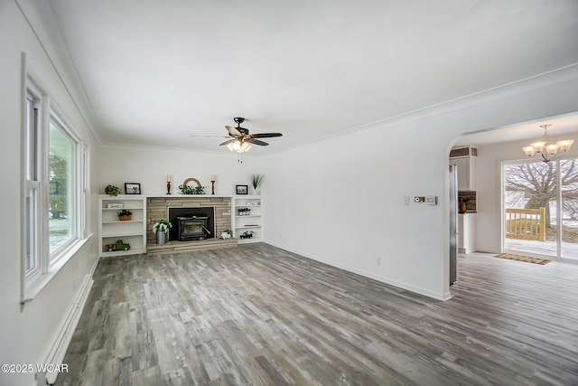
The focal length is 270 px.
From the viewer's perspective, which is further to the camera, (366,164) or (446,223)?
(366,164)

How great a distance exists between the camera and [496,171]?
650 centimetres

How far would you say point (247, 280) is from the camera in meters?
4.45

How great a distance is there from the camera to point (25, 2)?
1570 mm

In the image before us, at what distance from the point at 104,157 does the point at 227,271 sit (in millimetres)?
4158

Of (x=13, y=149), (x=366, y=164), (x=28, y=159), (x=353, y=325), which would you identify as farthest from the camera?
(x=366, y=164)

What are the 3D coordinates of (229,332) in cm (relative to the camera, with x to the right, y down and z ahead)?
(-62, 146, 280)

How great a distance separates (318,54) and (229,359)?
277 centimetres

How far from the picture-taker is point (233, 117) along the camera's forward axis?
4113 millimetres

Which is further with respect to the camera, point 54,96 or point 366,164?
point 366,164

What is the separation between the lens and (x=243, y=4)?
5.60 feet

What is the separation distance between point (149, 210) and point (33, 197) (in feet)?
16.2

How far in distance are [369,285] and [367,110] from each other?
105 inches

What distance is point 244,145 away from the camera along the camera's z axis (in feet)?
13.9

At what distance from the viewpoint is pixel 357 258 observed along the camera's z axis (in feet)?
16.0

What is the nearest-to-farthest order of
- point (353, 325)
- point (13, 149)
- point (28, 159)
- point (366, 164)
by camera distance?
point (13, 149)
point (28, 159)
point (353, 325)
point (366, 164)

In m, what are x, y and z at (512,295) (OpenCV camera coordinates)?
(3.21, 1.46, 3.82)

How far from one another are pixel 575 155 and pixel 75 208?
29.7 ft

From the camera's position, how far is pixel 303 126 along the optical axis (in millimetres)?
4652

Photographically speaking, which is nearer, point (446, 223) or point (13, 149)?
point (13, 149)

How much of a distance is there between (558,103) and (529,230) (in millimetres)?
5002

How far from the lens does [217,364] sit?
2.26 m

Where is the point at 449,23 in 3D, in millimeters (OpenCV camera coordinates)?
(1130, -1197, 1877)
